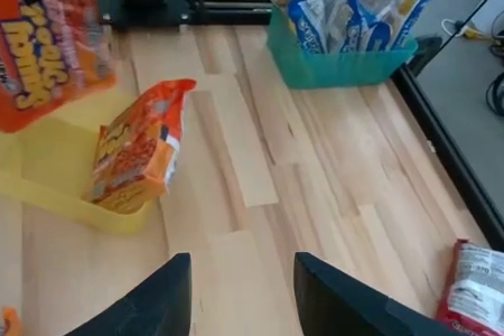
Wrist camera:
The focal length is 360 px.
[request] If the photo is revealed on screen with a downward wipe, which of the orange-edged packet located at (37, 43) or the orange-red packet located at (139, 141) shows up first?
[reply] the orange-edged packet
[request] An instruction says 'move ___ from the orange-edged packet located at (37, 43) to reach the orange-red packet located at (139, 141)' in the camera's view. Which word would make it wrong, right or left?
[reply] left
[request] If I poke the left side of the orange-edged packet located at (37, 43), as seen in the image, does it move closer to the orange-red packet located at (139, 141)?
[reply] yes
